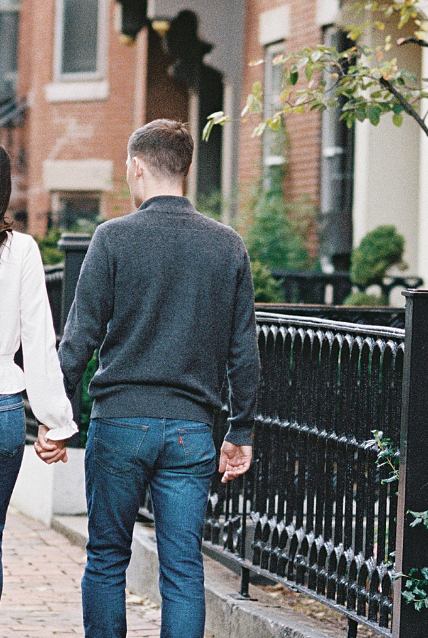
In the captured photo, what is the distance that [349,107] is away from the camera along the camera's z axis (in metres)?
8.37

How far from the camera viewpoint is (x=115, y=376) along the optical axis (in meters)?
5.91

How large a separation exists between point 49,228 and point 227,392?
10990 millimetres

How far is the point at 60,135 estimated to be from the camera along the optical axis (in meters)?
20.4

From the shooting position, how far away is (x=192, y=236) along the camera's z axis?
5950mm

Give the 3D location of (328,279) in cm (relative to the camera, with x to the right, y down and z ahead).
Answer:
(84, -29, 1378)

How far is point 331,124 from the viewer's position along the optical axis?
15.9 metres

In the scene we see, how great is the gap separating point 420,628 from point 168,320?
48.4 inches

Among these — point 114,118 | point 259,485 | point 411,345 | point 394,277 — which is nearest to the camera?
point 411,345

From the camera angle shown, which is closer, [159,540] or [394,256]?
[159,540]

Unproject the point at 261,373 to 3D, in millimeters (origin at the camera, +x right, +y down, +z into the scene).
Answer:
(191, 218, 7534)

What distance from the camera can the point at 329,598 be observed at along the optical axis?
6.50m

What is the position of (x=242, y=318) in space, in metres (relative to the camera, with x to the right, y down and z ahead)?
(0.09, 0.00, 6.04)

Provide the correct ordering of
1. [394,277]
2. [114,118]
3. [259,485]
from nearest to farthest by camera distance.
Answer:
[259,485] < [394,277] < [114,118]

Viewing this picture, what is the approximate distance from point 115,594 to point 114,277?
1017 millimetres

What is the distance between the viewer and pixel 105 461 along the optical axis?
596 cm

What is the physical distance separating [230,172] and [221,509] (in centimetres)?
1089

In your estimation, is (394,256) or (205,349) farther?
(394,256)

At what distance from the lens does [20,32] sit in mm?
22592

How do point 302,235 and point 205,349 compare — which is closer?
point 205,349

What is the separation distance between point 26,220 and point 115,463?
1539 cm

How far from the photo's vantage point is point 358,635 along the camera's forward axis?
6793 millimetres

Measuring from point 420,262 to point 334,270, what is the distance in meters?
1.18
